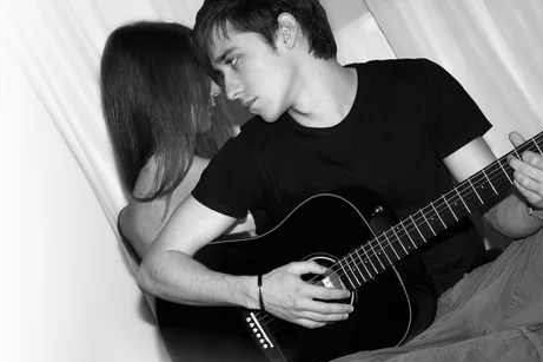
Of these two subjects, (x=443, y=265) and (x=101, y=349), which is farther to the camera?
(x=101, y=349)

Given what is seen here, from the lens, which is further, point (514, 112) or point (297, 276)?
point (514, 112)

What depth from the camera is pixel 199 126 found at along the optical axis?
2.26 metres

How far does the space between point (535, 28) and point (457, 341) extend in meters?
1.45

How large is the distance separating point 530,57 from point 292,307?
60.7 inches

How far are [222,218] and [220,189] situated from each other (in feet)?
0.25

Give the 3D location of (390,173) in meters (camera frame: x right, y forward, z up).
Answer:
(0.30, 1.77, 0.02)

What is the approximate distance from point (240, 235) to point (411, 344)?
0.57 metres

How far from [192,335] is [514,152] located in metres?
0.99

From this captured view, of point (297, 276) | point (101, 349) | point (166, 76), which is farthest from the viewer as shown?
point (101, 349)

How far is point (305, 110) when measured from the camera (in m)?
1.79

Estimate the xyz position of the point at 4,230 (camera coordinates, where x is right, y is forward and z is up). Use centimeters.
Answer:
(-94, 249, -18)

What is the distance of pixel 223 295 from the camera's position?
174 cm

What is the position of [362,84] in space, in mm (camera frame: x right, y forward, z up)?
(238, 1836, 253)

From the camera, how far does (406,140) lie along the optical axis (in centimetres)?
178

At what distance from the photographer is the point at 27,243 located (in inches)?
100.0

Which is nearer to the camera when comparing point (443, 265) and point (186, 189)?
point (443, 265)

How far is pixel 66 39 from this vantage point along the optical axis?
2.61 metres

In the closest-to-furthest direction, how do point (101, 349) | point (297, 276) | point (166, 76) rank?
point (297, 276) < point (166, 76) < point (101, 349)

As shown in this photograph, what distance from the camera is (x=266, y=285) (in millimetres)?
1668

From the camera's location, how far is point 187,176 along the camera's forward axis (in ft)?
7.47

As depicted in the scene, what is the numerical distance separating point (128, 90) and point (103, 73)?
20cm

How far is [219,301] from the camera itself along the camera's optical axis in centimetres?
176
